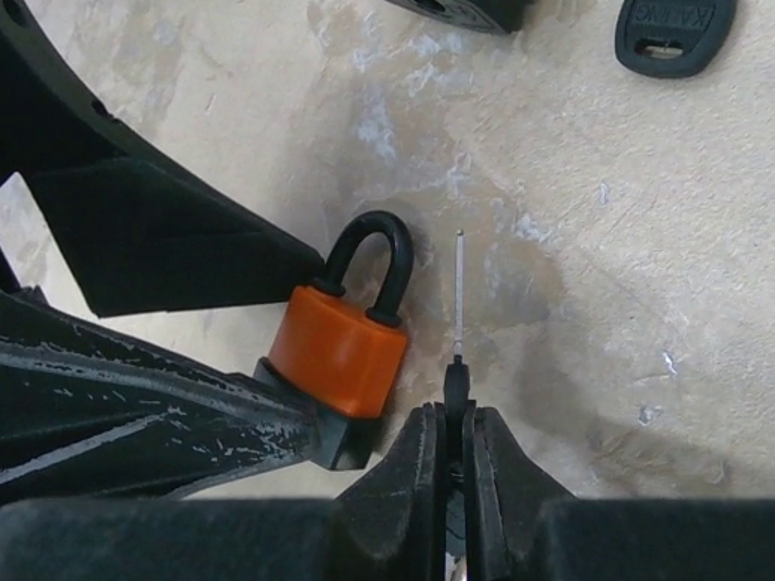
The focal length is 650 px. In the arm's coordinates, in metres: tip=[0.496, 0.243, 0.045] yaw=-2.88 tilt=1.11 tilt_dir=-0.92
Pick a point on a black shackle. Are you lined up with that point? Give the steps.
Black shackle: at (377, 220)
Where the gripper would land if it went straight down: (520, 439)
Gap right in the image ≈ -0.039 m
Gap up in the image ≈ 0.064 m
Image right, in the arm's axes = (cos(yaw), sin(yaw)) = (cos(-2.88), sin(-2.88)) = (-0.966, -0.259)
Image up, in the arm's axes = (-sin(yaw), cos(yaw)) = (0.259, -0.966)
Move = gap right × image right + gap up × image up = -0.039 × (-0.966, -0.259) + 0.064 × (0.259, -0.966) = (0.054, -0.052) m
New position = tip + move = (0.496, 0.243) + (0.054, -0.052) = (0.550, 0.191) m
Distance to move = √(0.054² + (-0.052)²) = 0.075 m
Lined up (within 0.02 m)? 0.075 ≥ 0.02, so no
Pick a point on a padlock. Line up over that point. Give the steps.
Padlock: at (337, 348)
Where the gripper would land if it went straight down: (520, 439)
Gap right in the image ≈ -0.046 m
Gap up in the image ≈ 0.026 m
Image right, in the arm's axes = (cos(yaw), sin(yaw)) = (cos(-2.88), sin(-2.88)) = (-0.966, -0.259)
Image up, in the arm's axes = (-sin(yaw), cos(yaw)) = (0.259, -0.966)
Move = gap right × image right + gap up × image up = -0.046 × (-0.966, -0.259) + 0.026 × (0.259, -0.966) = (0.051, -0.013) m
New position = tip + move = (0.496, 0.243) + (0.051, -0.013) = (0.547, 0.230) m
Distance to move = √(0.051² + (-0.013)²) = 0.053 m
Lined up before moving (within 0.02 m)? 0.053 ≥ 0.02, so no
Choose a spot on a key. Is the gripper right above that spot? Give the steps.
Key: at (677, 14)
Where the gripper would land if it went straight down: (520, 439)
Gap right in the image ≈ 0.053 m
Gap up in the image ≈ 0.095 m
Image right, in the arm's axes = (cos(yaw), sin(yaw)) = (cos(-2.88), sin(-2.88)) = (-0.966, -0.259)
Image up, in the arm's axes = (-sin(yaw), cos(yaw)) = (0.259, -0.966)
Move = gap right × image right + gap up × image up = 0.053 × (-0.966, -0.259) + 0.095 × (0.259, -0.966) = (-0.027, -0.105) m
New position = tip + move = (0.496, 0.243) + (-0.027, -0.105) = (0.469, 0.138) m
Distance to move = √((-0.027)² + (-0.105)²) = 0.108 m
Lined up (within 0.02 m)? 0.108 ≥ 0.02, so no
